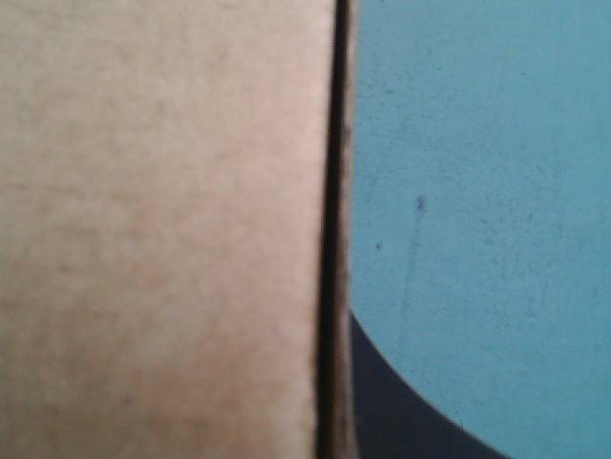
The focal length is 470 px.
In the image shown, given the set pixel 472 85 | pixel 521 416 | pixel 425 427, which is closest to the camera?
pixel 425 427

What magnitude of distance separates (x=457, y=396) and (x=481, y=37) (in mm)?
232

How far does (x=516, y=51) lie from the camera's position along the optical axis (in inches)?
12.80

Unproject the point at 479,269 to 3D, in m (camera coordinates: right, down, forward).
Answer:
(0.102, 0.036, 0.276)

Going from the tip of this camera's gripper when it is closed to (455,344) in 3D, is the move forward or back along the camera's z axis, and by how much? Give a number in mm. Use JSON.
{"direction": "forward", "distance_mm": 140}

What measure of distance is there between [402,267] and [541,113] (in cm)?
14.4

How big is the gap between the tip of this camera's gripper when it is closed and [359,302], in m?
0.146

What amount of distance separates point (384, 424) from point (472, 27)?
32.0 centimetres

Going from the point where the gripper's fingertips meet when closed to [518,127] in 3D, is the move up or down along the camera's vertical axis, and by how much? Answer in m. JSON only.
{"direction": "up", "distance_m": 0.084}

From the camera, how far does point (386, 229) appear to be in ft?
0.914

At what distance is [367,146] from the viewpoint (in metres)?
0.293

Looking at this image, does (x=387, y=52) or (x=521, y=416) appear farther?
(x=387, y=52)

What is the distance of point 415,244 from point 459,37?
0.151 meters

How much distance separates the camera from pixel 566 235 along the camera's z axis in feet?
0.942

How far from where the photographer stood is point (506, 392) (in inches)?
10.10

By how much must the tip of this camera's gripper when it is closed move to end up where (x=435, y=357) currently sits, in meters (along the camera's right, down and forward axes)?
(0.070, 0.049, 0.137)

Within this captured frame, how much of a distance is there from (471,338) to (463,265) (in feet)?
0.135

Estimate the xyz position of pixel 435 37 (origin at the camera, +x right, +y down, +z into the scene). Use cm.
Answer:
(8.9, -11.5, 32.2)

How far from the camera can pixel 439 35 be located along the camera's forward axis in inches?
12.72

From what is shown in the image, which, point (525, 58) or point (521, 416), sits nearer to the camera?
point (521, 416)

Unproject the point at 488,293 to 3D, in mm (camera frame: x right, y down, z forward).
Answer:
(106, 49, 272)

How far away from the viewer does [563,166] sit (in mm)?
301

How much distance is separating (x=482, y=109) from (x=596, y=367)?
16.6cm

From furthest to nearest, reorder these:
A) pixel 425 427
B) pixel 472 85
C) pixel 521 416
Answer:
1. pixel 472 85
2. pixel 521 416
3. pixel 425 427

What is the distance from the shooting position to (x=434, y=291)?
27.0 cm

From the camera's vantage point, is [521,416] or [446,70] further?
[446,70]

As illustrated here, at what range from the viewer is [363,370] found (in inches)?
3.37
